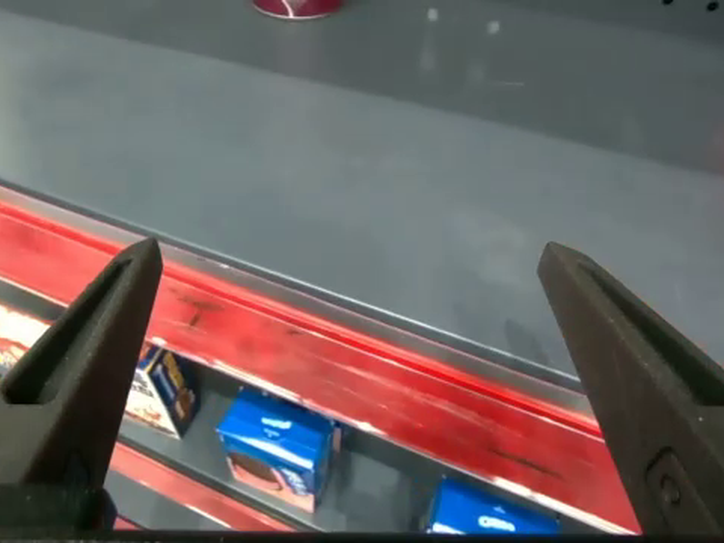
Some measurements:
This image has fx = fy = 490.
Please determine whether pixel (18,166) is closer to the camera than pixel (696,141). yes
Please determine whether pixel (225,50) is closer to the camera than pixel (269,308). no
Please determine whether pixel (542,457) is closer to the camera than pixel (567,157). yes
Pixel (359,308) is how far from the camera? Roughly is fine. Reply in plain English. Roughly 184 millimeters from the viewpoint.
How far off is pixel (18,166) from pixel (696,141)? Roughly is fine. Reply in plain English. ~333 millimeters
How much is the distance from pixel (359,308) to pixel (542,457)? Roughly is fine. Reply in plain English. 81 millimeters
How far is pixel (567,157) located from pixel (225,50)? Roughly is fine. Reply in plain English. 208 millimeters or so.
